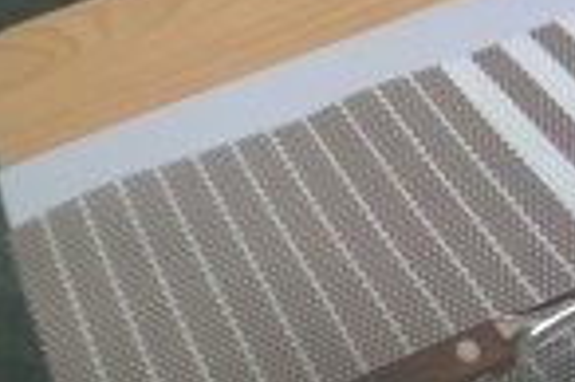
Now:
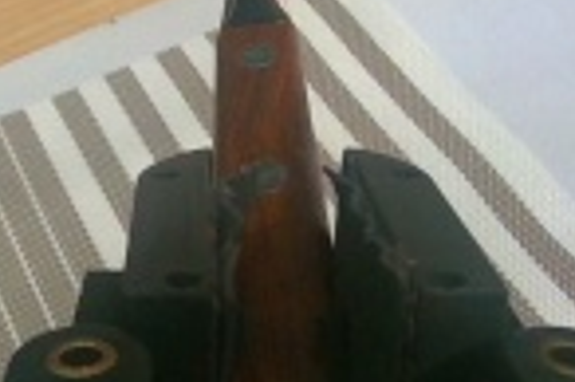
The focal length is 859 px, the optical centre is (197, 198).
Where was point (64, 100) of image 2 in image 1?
[487, 57]
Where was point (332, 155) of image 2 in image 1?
out of view
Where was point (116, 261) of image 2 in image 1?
out of view
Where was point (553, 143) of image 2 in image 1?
out of view
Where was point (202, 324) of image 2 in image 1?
on the gripper
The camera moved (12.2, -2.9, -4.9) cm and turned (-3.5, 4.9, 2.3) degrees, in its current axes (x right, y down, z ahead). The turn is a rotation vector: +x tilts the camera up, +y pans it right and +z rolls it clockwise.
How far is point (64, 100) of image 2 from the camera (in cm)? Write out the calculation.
Match in image 1: (487, 57)
Lens distortion: small
Corrected for the turn = (487, 57) rotated by (3.5, -4.9, -2.3) degrees = (403, -3)
Disparity in x = 403 - 64 = 339 px
Pixels from centre = 403 - 197 = 206 px
Depth = (focal length * move right - pixels from centre * move ahead) / disparity = (859 * 12.2 - 206 * (-4.9)) / 339 = (10479.8 - (-1009.4)) / 339 = 11489.2 / 339 = 33.9 cm
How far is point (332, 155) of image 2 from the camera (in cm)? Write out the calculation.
Match in image 1: out of view, so can't triangulate
Depth ≈ 31.2 cm
